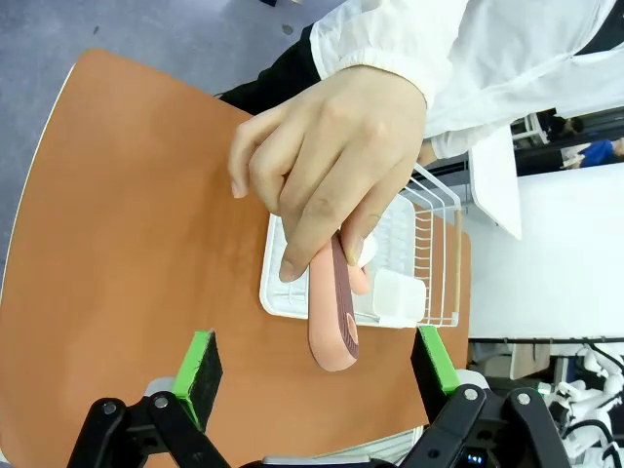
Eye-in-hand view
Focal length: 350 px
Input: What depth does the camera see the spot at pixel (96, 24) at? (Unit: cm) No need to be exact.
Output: 102 cm.
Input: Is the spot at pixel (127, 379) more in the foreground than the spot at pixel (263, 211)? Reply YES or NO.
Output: YES.
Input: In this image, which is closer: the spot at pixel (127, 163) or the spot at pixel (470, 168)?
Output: The spot at pixel (127, 163).
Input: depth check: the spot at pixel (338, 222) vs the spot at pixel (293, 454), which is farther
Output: The spot at pixel (293, 454).
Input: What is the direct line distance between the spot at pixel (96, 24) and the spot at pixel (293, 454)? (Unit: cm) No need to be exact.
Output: 155 cm.
